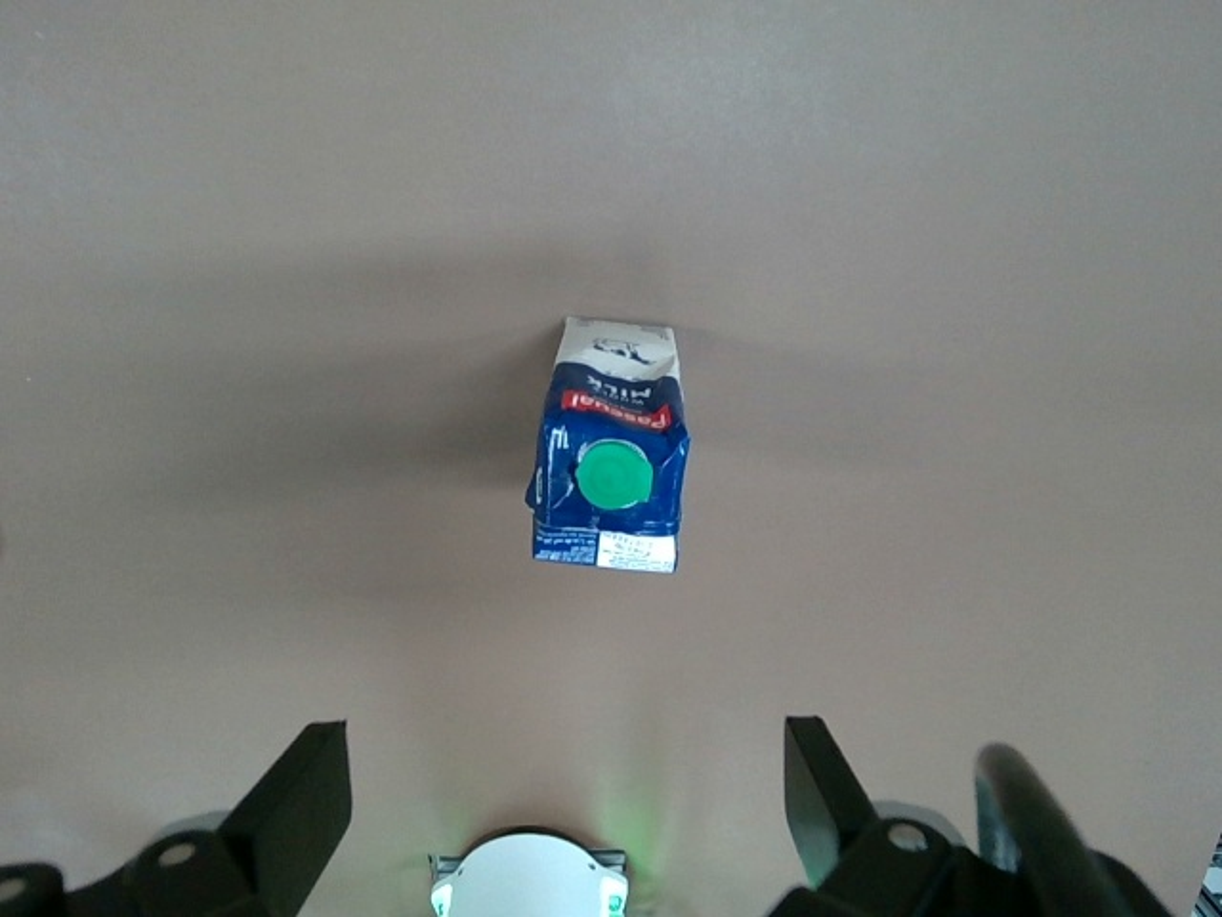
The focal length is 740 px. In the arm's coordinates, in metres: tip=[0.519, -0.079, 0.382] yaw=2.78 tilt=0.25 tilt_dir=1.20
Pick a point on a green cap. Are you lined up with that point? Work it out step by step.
Green cap: pixel (613, 469)
Going straight down, the gripper lands at: (587, 440)
Error right in the image ≈ 0.012 m
Error up in the image ≈ -0.012 m
Image right, in the arm's axes = (cos(yaw), sin(yaw)) = (cos(2.78), sin(2.78)) = (-0.935, 0.354)
Image up, in the arm's axes = (-sin(yaw), cos(yaw)) = (-0.354, -0.935)
Move = error right × image right + error up × image up = 0.012 × (-0.935, 0.354) + (-0.012) × (-0.354, -0.935) = (-0.007, 0.015) m
New position = tip + move = (0.519, -0.079) + (-0.007, 0.015) = (0.512, -0.064) m
Length of the move = √((-0.007)² + 0.015²) = 0.017 m
Lined up (within 0.02 m)? 0.017 < 0.02, so yes
